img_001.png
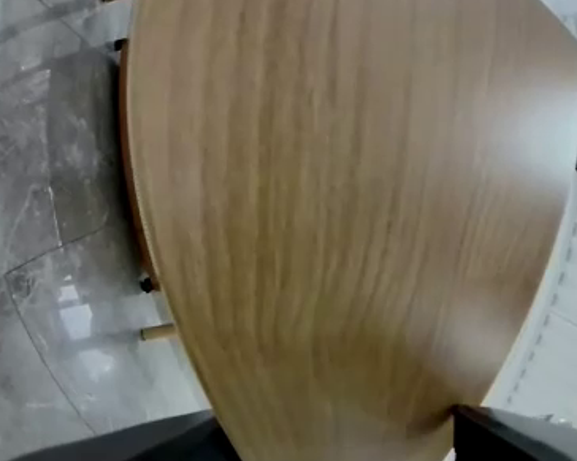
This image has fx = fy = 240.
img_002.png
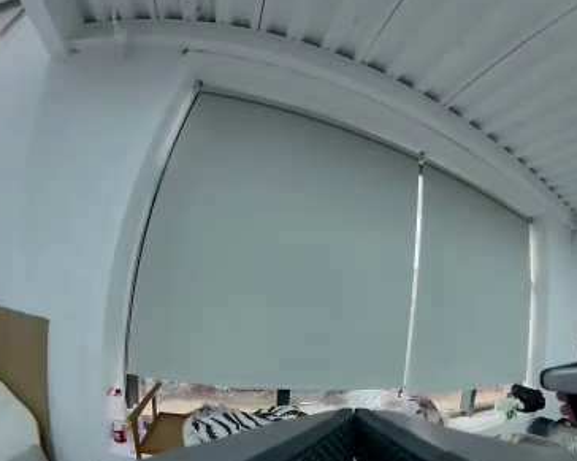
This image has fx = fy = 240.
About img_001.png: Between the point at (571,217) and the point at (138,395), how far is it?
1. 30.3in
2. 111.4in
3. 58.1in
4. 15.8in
2
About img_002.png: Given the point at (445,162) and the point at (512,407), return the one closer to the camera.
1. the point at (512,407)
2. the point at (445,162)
1
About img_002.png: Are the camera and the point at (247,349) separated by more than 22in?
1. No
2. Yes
2
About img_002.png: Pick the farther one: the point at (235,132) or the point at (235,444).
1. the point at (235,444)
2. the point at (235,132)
2
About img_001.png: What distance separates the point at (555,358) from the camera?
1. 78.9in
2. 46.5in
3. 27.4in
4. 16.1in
2
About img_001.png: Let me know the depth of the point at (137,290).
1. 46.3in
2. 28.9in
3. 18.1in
2
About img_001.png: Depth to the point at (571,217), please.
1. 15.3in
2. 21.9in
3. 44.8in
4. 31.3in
3
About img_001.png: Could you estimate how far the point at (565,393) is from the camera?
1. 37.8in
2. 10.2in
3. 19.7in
1
